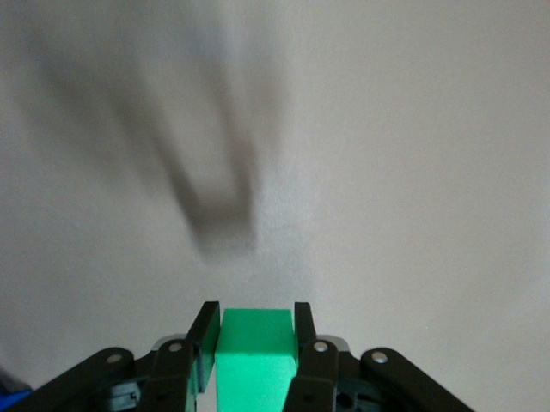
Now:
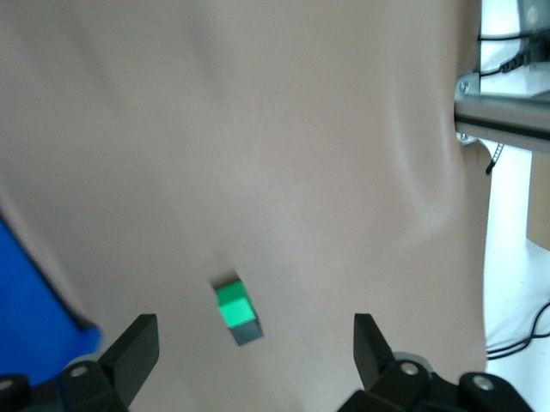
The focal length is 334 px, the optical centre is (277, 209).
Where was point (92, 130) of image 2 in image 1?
[34, 65]
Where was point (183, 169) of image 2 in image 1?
[204, 164]
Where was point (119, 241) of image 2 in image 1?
[77, 270]
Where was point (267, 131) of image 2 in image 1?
[365, 118]
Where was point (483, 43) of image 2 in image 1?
out of view
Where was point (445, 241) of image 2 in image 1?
out of view
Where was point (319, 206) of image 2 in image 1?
[411, 250]
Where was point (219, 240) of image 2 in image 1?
[244, 284]
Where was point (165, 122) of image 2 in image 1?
[183, 71]
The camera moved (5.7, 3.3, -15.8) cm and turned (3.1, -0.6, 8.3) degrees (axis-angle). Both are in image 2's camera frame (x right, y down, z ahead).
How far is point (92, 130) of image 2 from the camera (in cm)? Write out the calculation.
Match in image 1: (34, 65)
Lens distortion: small
With the camera's turn undone = (34, 65) rotated by (-3.1, 0.6, -8.3) degrees = (27, 122)
Parallax in x = 27 - 92 = -65 px
Pixels from centre = 27 - 277 = -250 px
Depth = (focal length * move right - pixels from centre * move ahead) / parallax = (334 * 5.7 - (-250) * (-15.8)) / (-65) = (1903.8 - 3950) / (-65) = -2046.2 / (-65) = 31.5 cm
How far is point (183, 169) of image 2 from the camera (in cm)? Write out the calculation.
Match in image 1: (204, 164)
Lens distortion: small
With the camera's turn undone = (204, 164) rotated by (-3.1, 0.6, -8.3) degrees = (204, 193)
Parallax in y = 193 - 169 = 24 px
Pixels from centre = 193 - 209 = -16 px
Depth = (focal length * move down - pixels from centre * move ahead) / parallax = (334 * 3.3 - (-16) * (-15.8)) / 24 = (1102.2 - 252.8) / 24 = 849.4 / 24 = 35.4 cm
